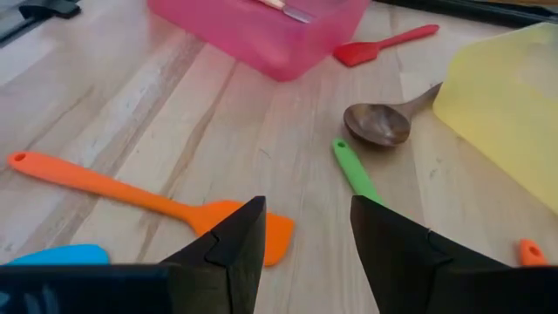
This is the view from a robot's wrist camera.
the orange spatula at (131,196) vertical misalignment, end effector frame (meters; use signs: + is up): -0.036
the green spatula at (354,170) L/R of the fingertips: right
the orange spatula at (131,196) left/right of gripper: left
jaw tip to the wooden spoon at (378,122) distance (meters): 0.177
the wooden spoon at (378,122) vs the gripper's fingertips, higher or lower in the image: higher
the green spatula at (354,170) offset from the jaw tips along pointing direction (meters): 0.113
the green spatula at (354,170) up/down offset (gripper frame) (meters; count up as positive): -0.033
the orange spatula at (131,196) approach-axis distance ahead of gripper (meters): 0.074
